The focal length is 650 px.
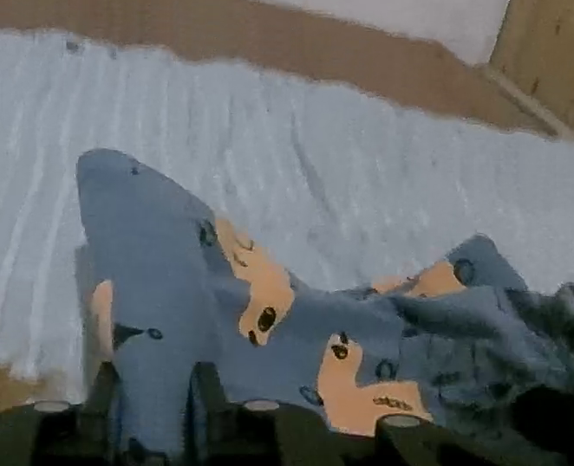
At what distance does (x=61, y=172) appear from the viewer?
0.41 metres

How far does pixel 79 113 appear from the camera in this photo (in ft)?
1.61

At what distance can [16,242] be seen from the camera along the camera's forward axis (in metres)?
0.33

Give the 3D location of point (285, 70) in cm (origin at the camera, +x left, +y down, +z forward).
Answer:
(-0.2, -24.5, 95.5)

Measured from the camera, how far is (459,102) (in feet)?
3.58

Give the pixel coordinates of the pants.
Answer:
[325, 317]

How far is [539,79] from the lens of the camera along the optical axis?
140.7cm

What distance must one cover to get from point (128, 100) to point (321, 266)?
0.25 metres

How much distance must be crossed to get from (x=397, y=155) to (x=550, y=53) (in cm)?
101.8

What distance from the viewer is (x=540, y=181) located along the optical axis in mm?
662

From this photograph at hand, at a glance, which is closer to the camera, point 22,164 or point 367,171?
point 22,164

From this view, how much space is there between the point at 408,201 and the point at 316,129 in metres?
0.12

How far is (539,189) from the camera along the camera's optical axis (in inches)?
25.30

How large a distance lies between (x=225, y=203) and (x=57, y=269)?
147mm

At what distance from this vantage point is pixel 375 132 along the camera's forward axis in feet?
1.98

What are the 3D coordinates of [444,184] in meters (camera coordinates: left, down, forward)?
(-0.141, -0.042, 0.559)
